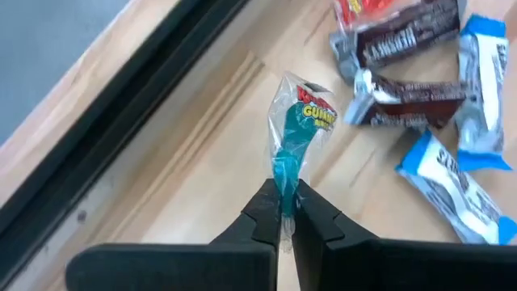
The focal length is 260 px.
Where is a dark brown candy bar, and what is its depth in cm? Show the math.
Position in the image: (409, 104)
Edge pixels: (354, 96), (456, 111)
Apparent size = √((456 - 354)² + (111 - 96)²) = 103 px
Real size ≈ 5.9 cm
Distance from the camera = focal length × real size / apparent size = 260 × 5.9 / 103 = 14.9 cm
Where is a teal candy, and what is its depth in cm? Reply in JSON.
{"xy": [300, 129], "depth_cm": 9.7}
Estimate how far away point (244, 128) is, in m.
0.144
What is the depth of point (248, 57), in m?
0.142
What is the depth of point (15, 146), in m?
0.122
